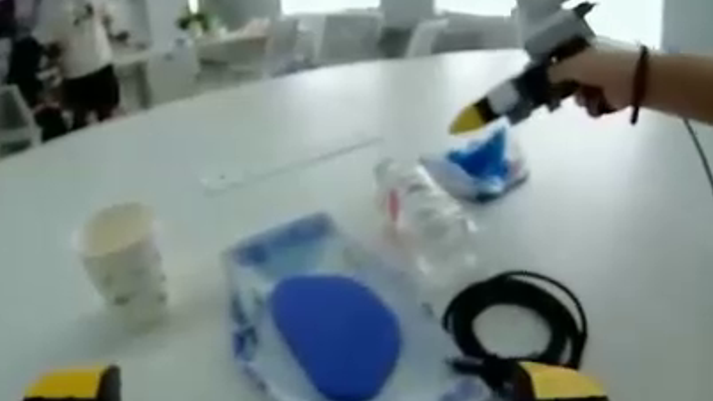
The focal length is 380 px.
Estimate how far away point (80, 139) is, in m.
0.76
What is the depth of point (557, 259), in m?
0.30
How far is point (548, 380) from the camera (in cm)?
8.3
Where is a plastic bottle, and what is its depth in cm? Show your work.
Position in the image: (433, 229)
Edges: (397, 242), (464, 209)
Size in the image = √((464 − 397)² + (242 − 209)²) = 75 px
Actual size ≈ 6.5 cm
Distance from the camera = focal length × actual size ÷ size in the image = 380 × 6.5 ÷ 75 = 32.9 cm
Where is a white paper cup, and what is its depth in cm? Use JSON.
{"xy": [117, 251], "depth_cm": 22.5}
